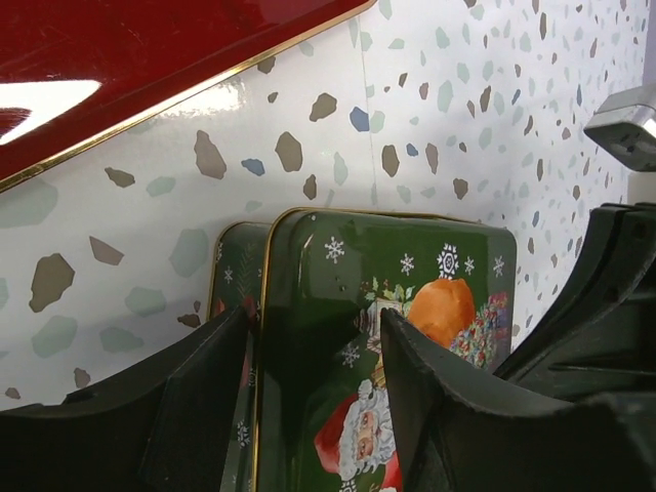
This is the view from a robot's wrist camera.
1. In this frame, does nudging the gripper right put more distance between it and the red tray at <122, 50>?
yes
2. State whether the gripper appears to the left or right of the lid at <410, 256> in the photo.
left
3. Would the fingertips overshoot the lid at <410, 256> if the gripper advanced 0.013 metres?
no
